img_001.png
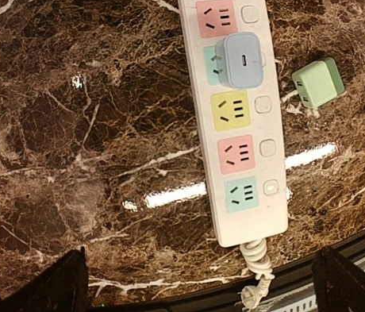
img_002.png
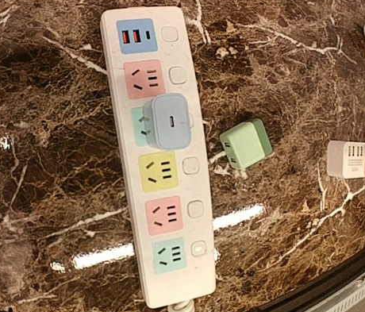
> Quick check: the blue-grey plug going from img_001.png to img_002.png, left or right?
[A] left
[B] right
A
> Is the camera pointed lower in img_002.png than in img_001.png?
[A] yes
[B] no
B
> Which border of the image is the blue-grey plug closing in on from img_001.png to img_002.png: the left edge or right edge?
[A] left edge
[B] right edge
A
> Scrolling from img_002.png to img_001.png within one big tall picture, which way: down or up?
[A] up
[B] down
B
